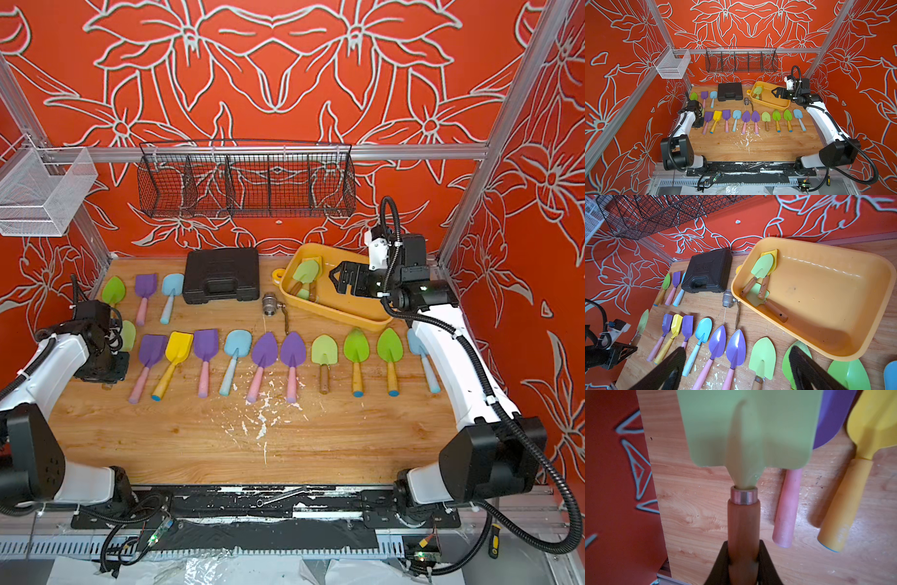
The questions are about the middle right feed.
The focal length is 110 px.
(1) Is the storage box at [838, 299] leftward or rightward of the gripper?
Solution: Right.
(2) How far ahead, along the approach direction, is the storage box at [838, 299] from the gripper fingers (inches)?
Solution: Around 7.8 in to go.
